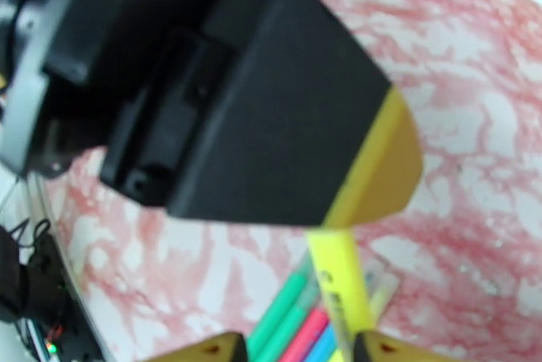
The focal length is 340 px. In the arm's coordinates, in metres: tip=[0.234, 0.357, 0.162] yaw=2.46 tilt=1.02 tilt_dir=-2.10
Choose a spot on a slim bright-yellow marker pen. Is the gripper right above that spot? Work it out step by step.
Slim bright-yellow marker pen: at (341, 276)
Going straight down, the gripper lands at: (356, 356)
Gap right in the picture ≈ 0.010 m (as if seen from straight overhead; perspective puts the point's pixel left of the landing spot)
Gap up in the picture ≈ 0.022 m
Picture right, in the arm's axes = (cos(yaw), sin(yaw)) = (cos(2.46), sin(2.46)) = (-0.777, 0.630)
Picture up, in the arm's axes = (-sin(yaw), cos(yaw)) = (-0.630, -0.777)
Move = gap right × picture right + gap up × picture up = 0.010 × (-0.777, 0.630) + 0.022 × (-0.630, -0.777) = (-0.022, -0.011) m
New position = tip + move = (0.234, 0.357) + (-0.022, -0.011) = (0.212, 0.346) m
Length of the move = √((-0.022)² + (-0.011)²) = 0.025 m
Lined up (within 0.02 m)? 0.025 ≥ 0.02, so no
